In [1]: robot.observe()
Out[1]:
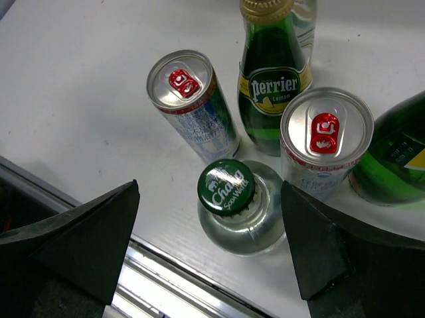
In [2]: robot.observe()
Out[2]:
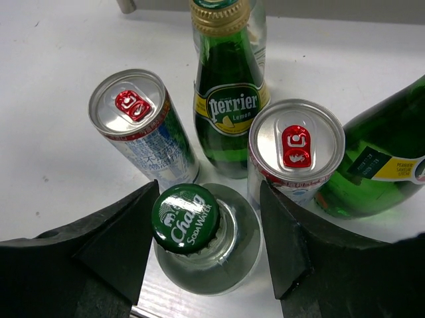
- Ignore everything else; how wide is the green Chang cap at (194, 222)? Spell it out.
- three centimetres
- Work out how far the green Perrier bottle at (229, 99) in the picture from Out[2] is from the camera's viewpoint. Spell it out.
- sixteen centimetres
